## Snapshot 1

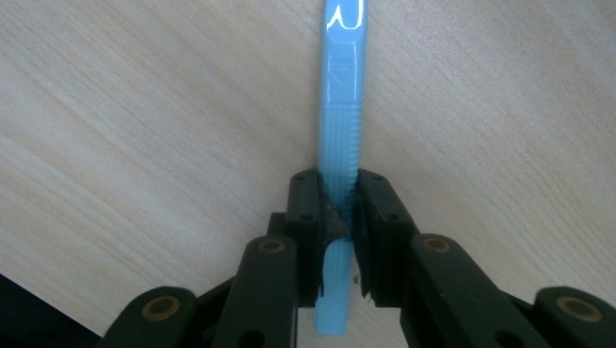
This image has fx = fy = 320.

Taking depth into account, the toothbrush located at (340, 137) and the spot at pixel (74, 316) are 134 mm apart.
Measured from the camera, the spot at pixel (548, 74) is 99 mm away.
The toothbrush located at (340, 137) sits 87 mm from the camera.
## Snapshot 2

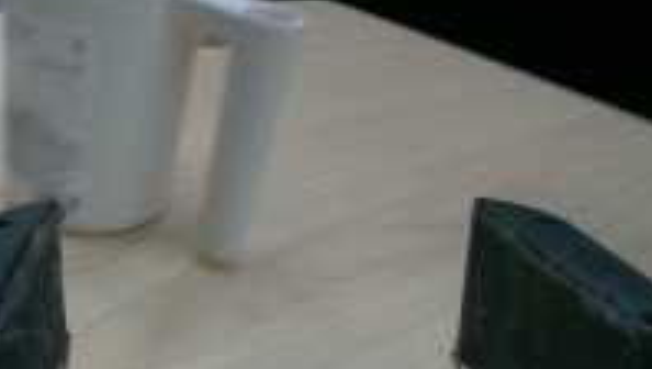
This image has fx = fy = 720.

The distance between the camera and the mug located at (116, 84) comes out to 236 mm.
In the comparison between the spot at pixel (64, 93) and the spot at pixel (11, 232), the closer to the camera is the spot at pixel (11, 232).
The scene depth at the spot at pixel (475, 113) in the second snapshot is 523 mm.
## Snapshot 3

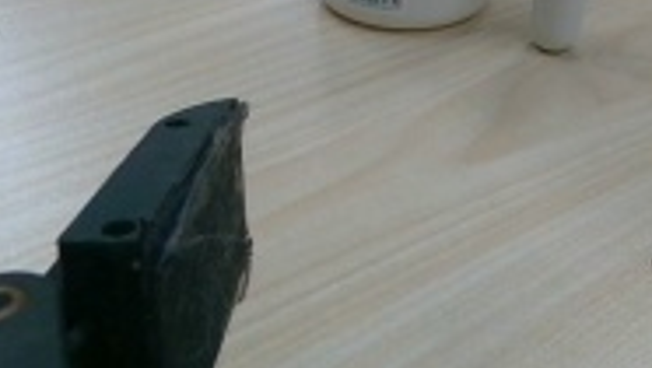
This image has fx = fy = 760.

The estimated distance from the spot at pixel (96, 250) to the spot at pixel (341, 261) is 116 mm.
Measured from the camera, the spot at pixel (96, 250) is 70 mm away.
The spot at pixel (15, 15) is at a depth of 285 mm.
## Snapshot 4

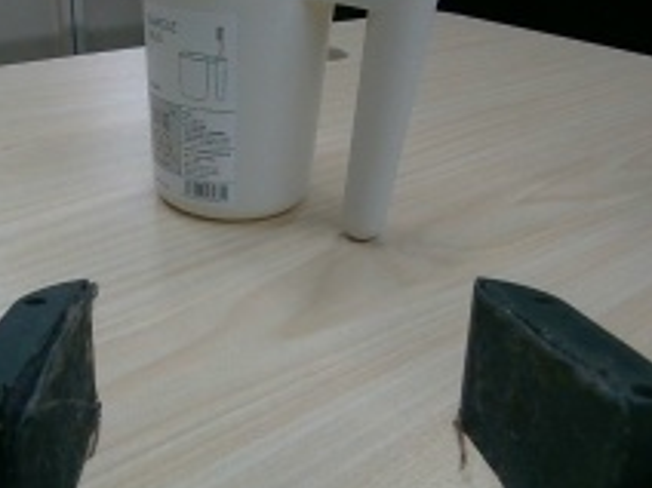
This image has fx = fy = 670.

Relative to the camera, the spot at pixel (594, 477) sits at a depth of 77 mm.
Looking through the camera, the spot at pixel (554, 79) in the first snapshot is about 100 mm away.
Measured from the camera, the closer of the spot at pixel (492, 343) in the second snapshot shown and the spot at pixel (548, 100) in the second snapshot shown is the spot at pixel (492, 343) in the second snapshot shown.
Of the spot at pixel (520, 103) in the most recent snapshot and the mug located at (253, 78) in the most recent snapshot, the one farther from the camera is the spot at pixel (520, 103) in the most recent snapshot.
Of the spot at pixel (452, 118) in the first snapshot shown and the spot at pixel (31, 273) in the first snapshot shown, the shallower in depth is the spot at pixel (452, 118) in the first snapshot shown.
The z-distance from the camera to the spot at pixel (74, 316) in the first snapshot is 131 mm.
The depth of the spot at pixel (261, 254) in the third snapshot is 186 mm.
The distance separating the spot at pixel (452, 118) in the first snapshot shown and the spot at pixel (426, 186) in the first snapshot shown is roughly 25 mm.
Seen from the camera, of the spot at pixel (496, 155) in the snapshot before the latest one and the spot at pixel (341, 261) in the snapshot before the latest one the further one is the spot at pixel (496, 155) in the snapshot before the latest one.
